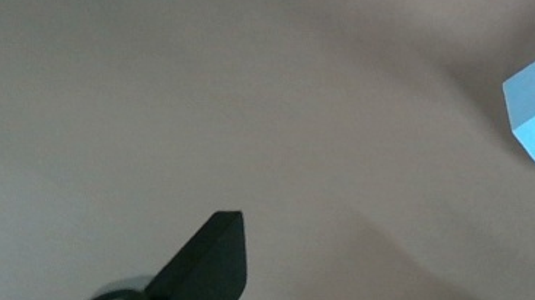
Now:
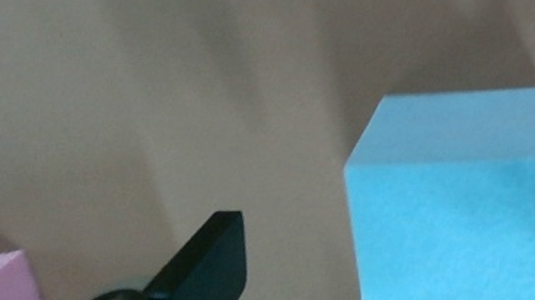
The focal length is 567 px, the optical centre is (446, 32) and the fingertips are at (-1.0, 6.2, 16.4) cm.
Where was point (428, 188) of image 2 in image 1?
out of view
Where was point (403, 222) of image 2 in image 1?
out of view
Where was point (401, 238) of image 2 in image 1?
out of view
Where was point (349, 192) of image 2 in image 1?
[523, 145]
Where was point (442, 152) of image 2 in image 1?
out of view
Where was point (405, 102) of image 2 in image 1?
[520, 77]
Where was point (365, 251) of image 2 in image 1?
out of view
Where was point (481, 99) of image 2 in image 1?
out of view
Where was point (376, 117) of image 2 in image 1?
[508, 96]
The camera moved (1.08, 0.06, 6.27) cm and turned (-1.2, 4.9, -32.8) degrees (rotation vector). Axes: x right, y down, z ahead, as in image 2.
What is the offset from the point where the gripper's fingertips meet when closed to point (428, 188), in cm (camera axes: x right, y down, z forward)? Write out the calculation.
Match in image 1: out of view, so can't triangulate
Depth by eye ≈ 14.3 cm
Right of the camera = (x − centre x) × depth ÷ focal length = (428 − 446) × 14.3 ÷ 567 = -0.5 cm
Down from the camera = (y − centre y) × depth ÷ focal length = (188 − 32) × 14.3 ÷ 567 = 3.9 cm
From the fingertips = (right, down, depth) − fingertips = (-0.5, 3.9, 14.3) − (-1.0, 6.2, 16.4) = (0.5, -2.3, -2.1) cm
Would closing now pinch that exact spot? no
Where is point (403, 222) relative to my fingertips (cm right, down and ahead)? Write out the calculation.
Match in image 1: out of view, so can't triangulate
Depth by eye ≈ 14.5 cm
Right of the camera = (x − centre x) × depth ÷ focal length = (403 − 446) × 14.5 ÷ 567 = -1.1 cm
Down from the camera = (y − centre y) × depth ÷ focal length = (222 − 32) × 14.5 ÷ 567 = 4.9 cm
From the fingertips = (right, down, depth) − fingertips = (-1.1, 4.9, 14.5) − (-1.0, 6.2, 16.4) = (-0.1, -1.3, -1.9) cm
Would closing now pinch that exact spot? maybe
